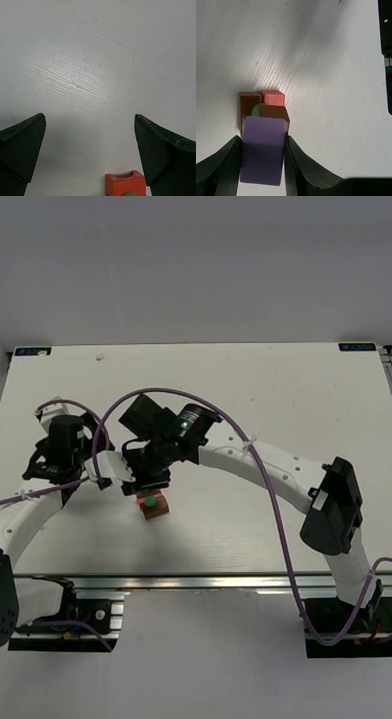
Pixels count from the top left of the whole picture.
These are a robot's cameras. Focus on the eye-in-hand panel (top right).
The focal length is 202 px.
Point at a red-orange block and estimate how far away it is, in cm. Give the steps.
Location: (273, 98)
Edge pixels: (262, 98), (285, 98)
Size in the image = 285 - 262 = 23 px
Real size ≈ 3.1 cm
Distance from the camera = focal length * real size / size in the image = 202 * 3.1 / 23 = 27.2 cm
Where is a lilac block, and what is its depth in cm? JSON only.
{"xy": [263, 151], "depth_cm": 13.8}
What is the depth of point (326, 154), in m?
0.35
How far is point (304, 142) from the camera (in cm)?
33.9
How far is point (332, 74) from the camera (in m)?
0.31
